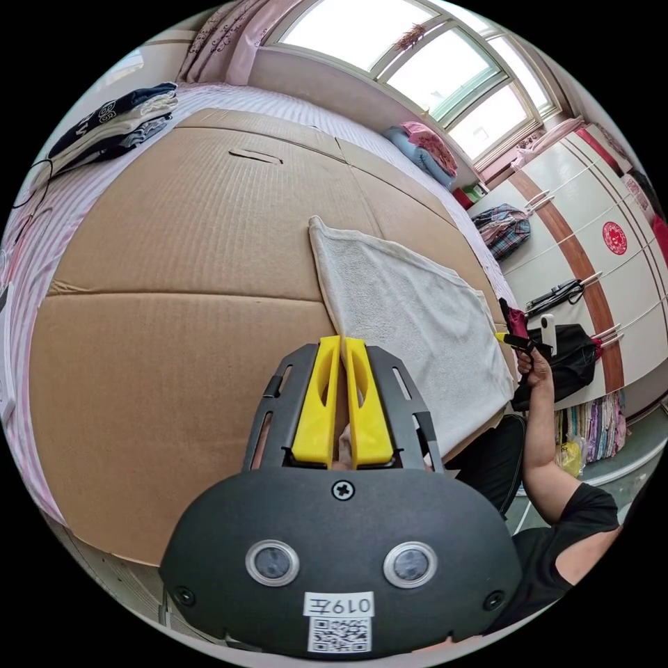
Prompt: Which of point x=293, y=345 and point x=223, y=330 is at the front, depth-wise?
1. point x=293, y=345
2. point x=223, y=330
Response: 2

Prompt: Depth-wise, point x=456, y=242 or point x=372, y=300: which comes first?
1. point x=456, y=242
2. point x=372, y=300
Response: 2

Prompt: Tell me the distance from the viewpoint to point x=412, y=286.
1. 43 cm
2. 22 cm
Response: 1

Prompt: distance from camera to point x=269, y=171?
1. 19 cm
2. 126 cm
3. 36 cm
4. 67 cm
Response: 3

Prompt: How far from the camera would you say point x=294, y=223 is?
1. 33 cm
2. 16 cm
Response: 1

